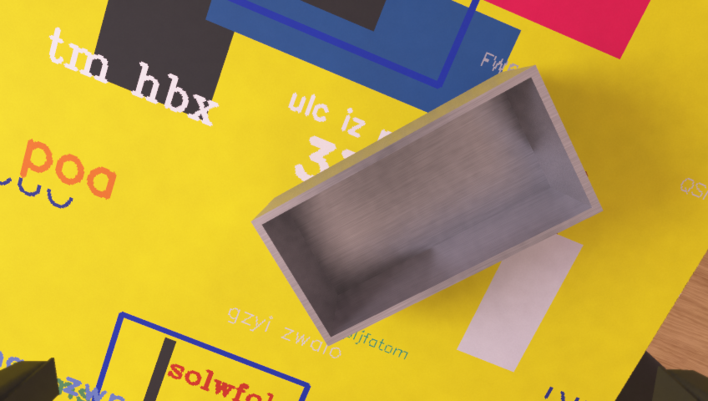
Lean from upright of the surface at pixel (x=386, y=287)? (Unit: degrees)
around 0 deg

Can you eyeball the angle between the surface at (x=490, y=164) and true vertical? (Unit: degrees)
around 90 deg

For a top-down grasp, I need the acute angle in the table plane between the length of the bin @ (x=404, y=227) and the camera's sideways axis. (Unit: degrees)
around 29 deg

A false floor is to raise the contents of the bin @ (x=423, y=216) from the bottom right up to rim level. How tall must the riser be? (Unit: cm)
around 4.7 cm

